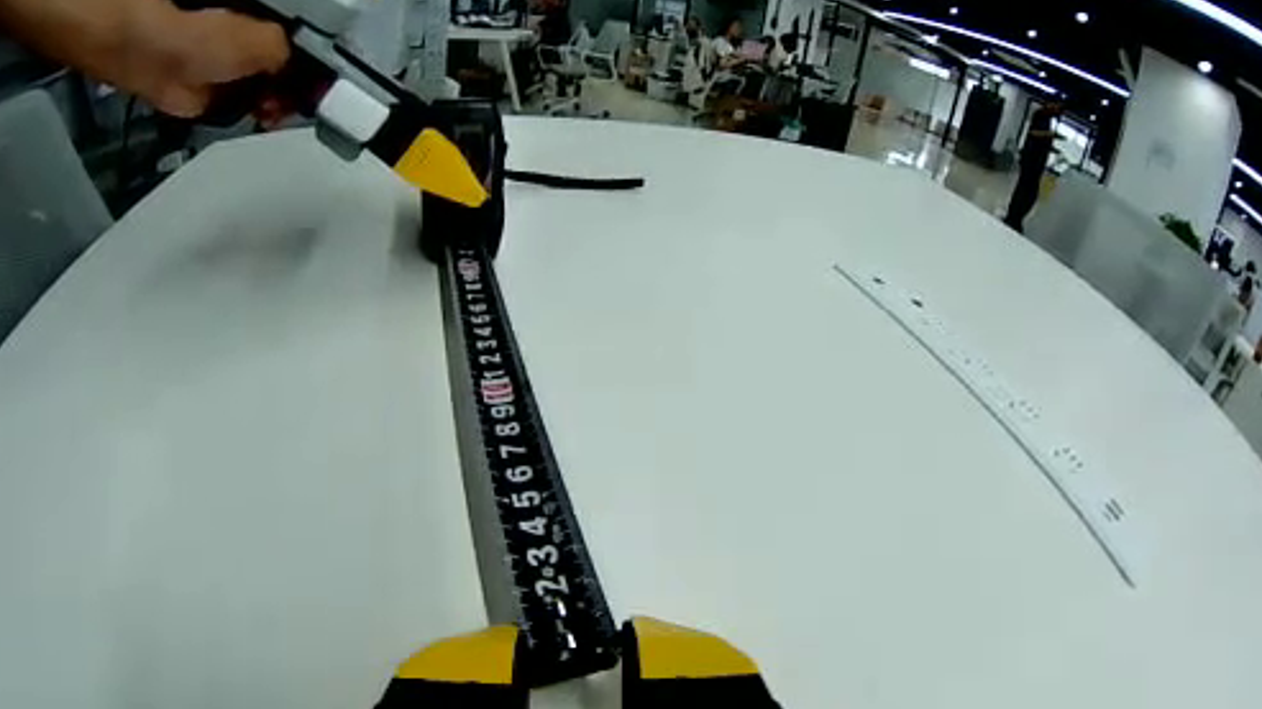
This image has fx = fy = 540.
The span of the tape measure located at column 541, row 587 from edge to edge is 2.9 centimeters.
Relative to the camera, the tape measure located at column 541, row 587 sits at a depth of 12.5 centimeters.
